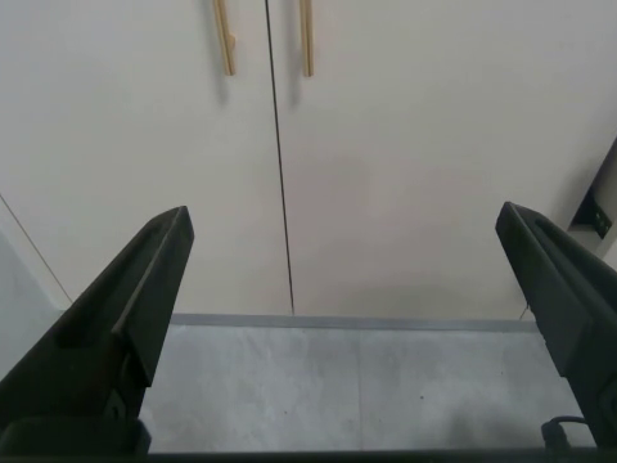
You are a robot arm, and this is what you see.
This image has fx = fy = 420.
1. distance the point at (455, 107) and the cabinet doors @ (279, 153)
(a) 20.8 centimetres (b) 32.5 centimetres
a
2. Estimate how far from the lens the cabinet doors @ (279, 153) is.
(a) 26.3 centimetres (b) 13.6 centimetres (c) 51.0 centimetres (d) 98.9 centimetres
c
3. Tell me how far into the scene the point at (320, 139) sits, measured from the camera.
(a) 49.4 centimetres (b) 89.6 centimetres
a
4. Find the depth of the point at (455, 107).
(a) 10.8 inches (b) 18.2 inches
b
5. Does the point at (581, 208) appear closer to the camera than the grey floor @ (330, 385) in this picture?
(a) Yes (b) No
a
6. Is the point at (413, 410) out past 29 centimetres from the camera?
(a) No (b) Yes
b
